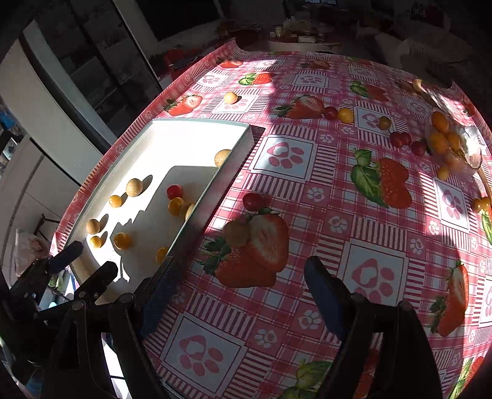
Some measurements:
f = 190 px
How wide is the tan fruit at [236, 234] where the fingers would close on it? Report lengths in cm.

Width-wise, the tan fruit at [236, 234] comes in at 2.6 centimetres.

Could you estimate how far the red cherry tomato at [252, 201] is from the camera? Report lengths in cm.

The red cherry tomato at [252, 201] lies at roughly 18.7 centimetres from the camera.

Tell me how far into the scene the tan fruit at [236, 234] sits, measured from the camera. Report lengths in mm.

The distance from the camera to the tan fruit at [236, 234] is 171 millimetres.

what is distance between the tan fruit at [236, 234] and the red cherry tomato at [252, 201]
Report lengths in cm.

The direct distance between the tan fruit at [236, 234] and the red cherry tomato at [252, 201] works out to 3.8 centimetres.

